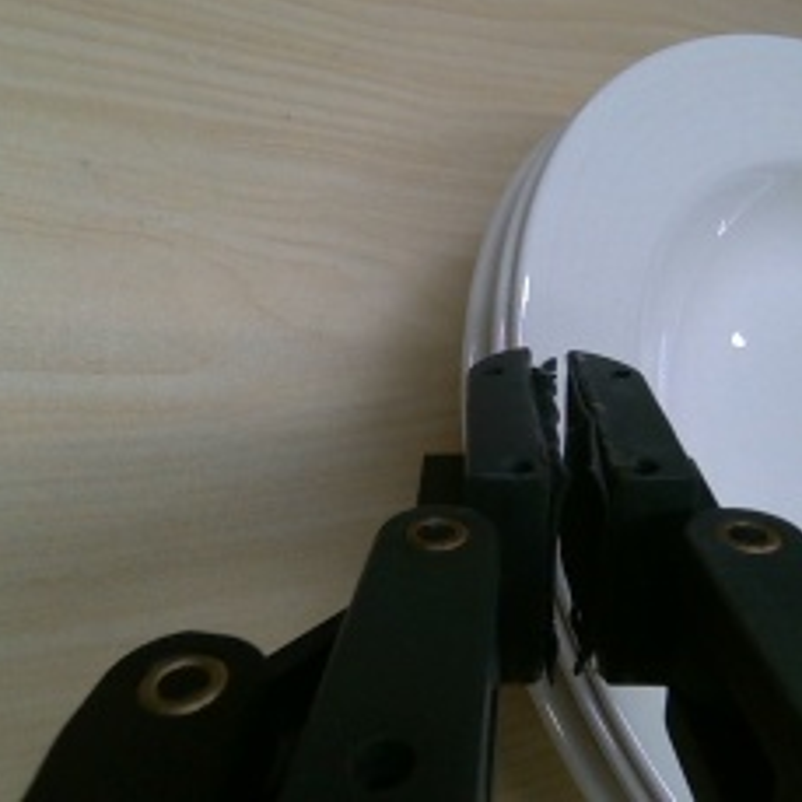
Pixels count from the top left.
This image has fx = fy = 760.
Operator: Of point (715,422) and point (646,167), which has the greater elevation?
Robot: Point (646,167).
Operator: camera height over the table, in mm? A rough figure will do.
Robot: 138mm.
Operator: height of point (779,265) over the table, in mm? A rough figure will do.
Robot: 29mm.
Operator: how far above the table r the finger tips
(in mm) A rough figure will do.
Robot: 50mm.
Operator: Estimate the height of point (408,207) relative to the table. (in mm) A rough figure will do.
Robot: 0mm.
